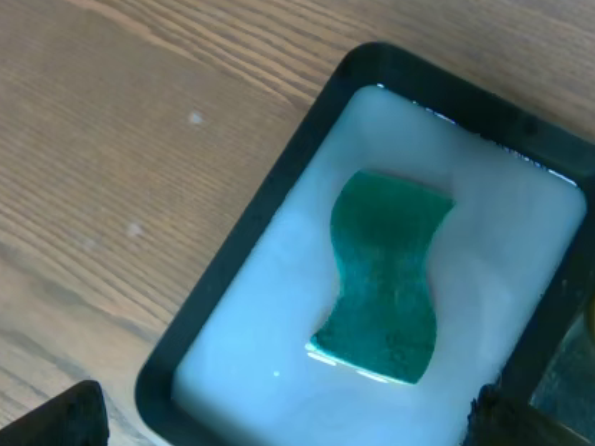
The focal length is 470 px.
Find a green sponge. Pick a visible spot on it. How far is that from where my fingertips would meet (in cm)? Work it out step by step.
Where the fingertips would meet: pixel (285, 407), depth ≈ 9.5 cm
Green sponge: pixel (376, 334), depth ≈ 26.2 cm
Forward = object depth - fingertip depth = 26.2 - 9.5 = 16.7 cm
Right of the fingertips ≈ 5.0 cm
Down from the fingertips ≈ 1.8 cm
Distance = sqrt(forward^2 + right^2 + down^2) = sqrt(16.7^2 + 5.0^2 + 1.8^2) = 17.5 cm
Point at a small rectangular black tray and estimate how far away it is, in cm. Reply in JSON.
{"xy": [379, 63], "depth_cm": 29.7}
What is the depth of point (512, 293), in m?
0.286
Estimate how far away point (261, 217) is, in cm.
29.6
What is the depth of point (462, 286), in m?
0.290
